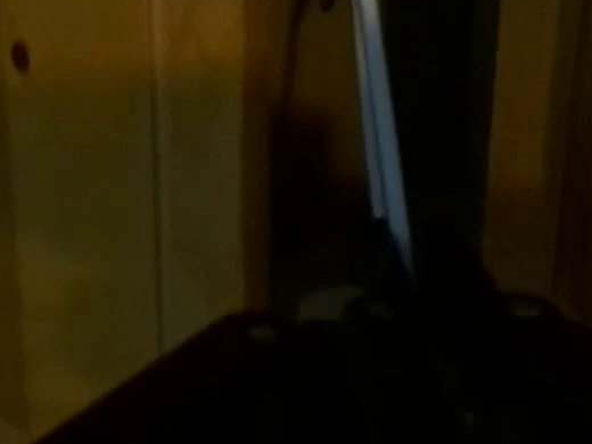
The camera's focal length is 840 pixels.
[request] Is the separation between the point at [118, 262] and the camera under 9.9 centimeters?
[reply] No
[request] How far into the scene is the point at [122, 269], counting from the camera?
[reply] Approx. 24.1 centimeters
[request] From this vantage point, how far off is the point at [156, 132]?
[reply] Approx. 21.9 centimeters
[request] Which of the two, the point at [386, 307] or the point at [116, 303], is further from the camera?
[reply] The point at [116, 303]
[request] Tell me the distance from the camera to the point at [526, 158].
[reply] Approx. 30.2 centimeters
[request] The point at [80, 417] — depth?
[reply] Approx. 10.3 centimeters
